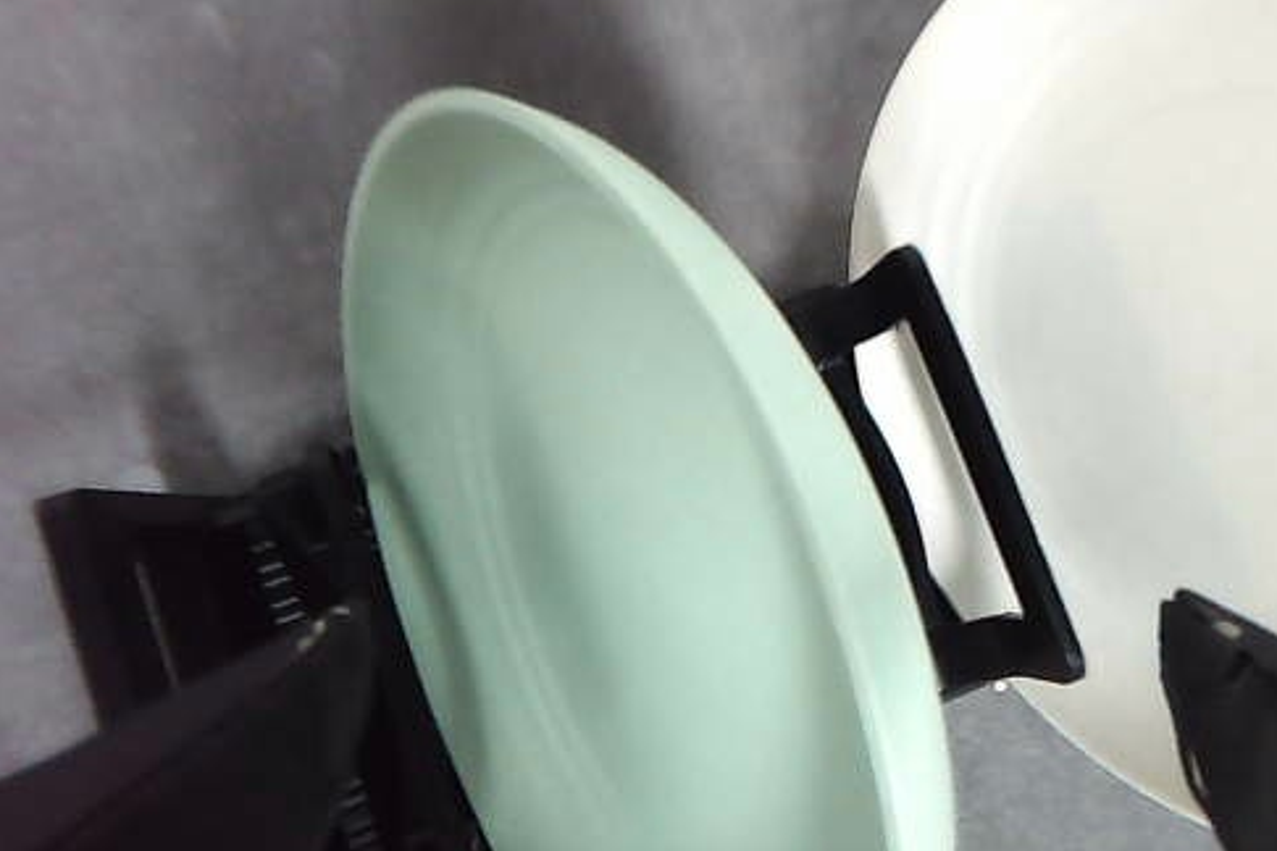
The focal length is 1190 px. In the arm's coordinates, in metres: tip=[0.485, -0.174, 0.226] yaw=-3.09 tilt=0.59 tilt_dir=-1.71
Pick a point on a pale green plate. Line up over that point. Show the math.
Pale green plate: pixel (658, 610)
Spot straight below the gripper: (704, 648)
Error right in the picture ~ -0.009 m
Error up in the picture ~ 0.007 m
Picture right, in the arm's axes = (cos(yaw), sin(yaw)) = (cos(-3.09), sin(-3.09)) = (-0.999, -0.052)
Picture up, in the arm's axes = (-sin(yaw), cos(yaw)) = (0.052, -0.999)
Move = error right * picture right + error up * picture up = -0.009 * (-0.999, -0.052) + 0.007 * (0.052, -0.999) = (0.009, -0.007) m
Goal = tip + move = (0.485, -0.174) + (0.009, -0.007) = (0.494, -0.181) m
Length of the move = sqrt(0.009**2 + (-0.007)**2) = 0.011 m
Lined up before the move (within 0.02 m)? 0.011 < 0.02, so yes
